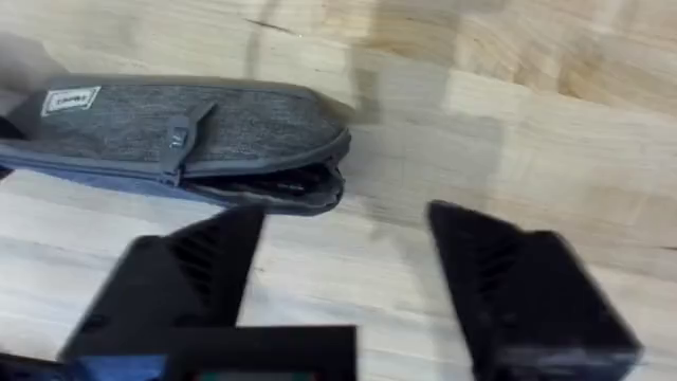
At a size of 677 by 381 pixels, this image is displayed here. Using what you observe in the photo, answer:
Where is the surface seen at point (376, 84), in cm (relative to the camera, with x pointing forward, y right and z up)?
(28.9, 2.5, 7.6)

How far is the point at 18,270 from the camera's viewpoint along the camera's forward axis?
362 millimetres

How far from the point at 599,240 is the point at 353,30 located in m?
0.278

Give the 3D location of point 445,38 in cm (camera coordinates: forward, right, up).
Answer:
(27.6, 7.3, 10.5)

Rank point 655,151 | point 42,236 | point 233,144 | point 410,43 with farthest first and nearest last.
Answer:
1. point 42,236
2. point 655,151
3. point 410,43
4. point 233,144

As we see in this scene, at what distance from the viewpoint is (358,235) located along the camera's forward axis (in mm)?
342

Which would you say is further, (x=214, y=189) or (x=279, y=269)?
(x=279, y=269)

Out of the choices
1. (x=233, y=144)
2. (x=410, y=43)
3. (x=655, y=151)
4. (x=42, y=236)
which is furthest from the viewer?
(x=42, y=236)

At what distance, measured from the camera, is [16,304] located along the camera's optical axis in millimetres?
378

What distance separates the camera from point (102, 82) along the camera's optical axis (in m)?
0.273

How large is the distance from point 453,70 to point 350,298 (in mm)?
224

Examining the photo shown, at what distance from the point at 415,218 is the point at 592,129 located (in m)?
0.154

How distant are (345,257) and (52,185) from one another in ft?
0.846

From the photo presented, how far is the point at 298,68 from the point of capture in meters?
0.286

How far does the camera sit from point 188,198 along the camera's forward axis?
0.820ft

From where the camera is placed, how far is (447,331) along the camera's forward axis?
385mm

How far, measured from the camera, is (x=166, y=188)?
234 millimetres

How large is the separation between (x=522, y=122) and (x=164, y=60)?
0.899 feet

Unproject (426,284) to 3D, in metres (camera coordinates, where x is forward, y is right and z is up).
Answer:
(0.362, 0.078, -0.093)

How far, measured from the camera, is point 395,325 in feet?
1.256

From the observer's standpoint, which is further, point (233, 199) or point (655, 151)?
point (655, 151)

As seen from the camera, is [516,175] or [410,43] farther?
[516,175]

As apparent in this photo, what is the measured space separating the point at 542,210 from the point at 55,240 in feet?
1.413
